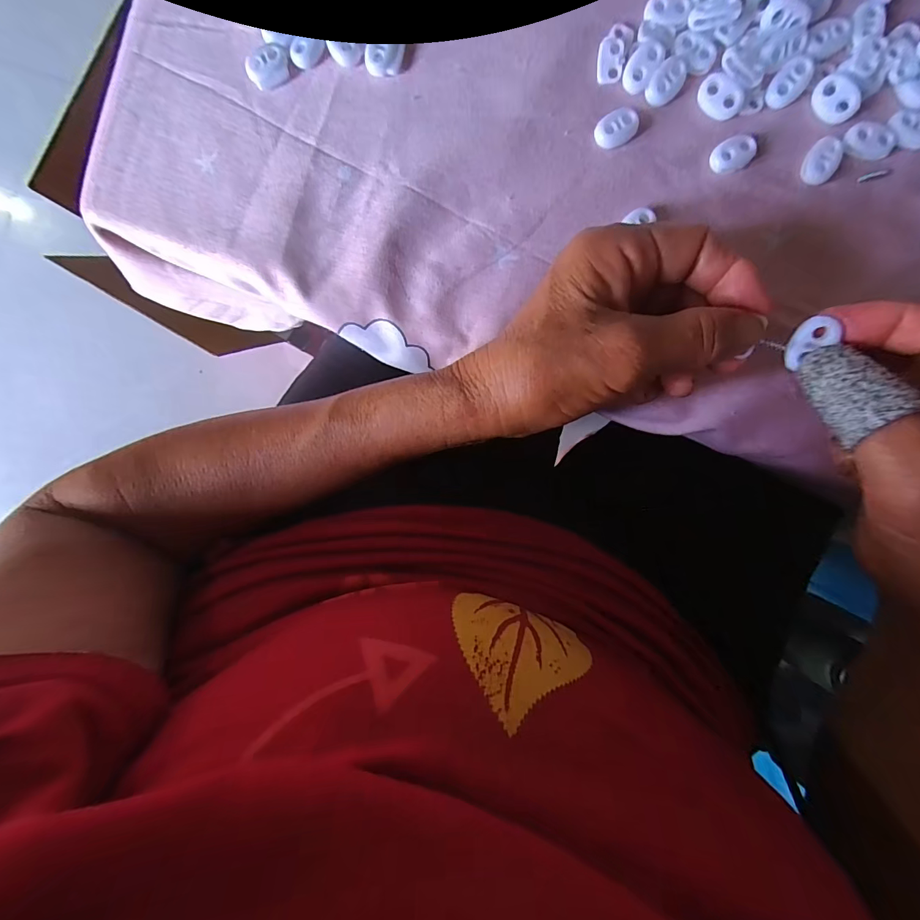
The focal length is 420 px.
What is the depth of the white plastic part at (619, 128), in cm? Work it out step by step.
Opposite edges: (594, 128), (639, 128)
Physical span ≈ 2.3 cm
Span in the image = 639 - 594 = 45 px
Depth = focal length * physical span / span in the image = 420 * 2.3 / 45 = 21.5 cm
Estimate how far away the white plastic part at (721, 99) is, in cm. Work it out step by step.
Opposite edges: (721, 71), (721, 121)
Physical span ≈ 2.5 cm
Span in the image = 121 - 71 = 50 px
Depth = focal length * physical span / span in the image = 420 * 2.5 / 50 = 21.0 cm
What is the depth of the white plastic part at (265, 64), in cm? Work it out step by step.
Opposite edges: (267, 44), (267, 90)
Physical span ≈ 2.5 cm
Span in the image = 90 - 44 = 46 px
Depth = focal length * physical span / span in the image = 420 * 2.5 / 46 = 22.8 cm
